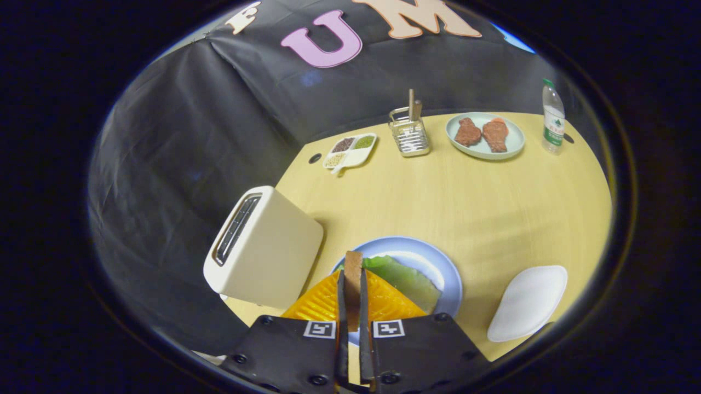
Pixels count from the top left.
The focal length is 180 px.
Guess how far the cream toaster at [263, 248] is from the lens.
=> 23.4 centimetres
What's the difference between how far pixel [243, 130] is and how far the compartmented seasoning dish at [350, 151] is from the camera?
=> 13.8 centimetres
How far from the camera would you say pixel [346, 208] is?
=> 39.5 centimetres
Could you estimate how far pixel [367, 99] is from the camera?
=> 59.5 centimetres
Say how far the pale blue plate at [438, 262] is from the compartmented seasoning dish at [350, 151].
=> 41.2 centimetres
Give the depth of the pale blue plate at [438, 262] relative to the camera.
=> 22.6 centimetres
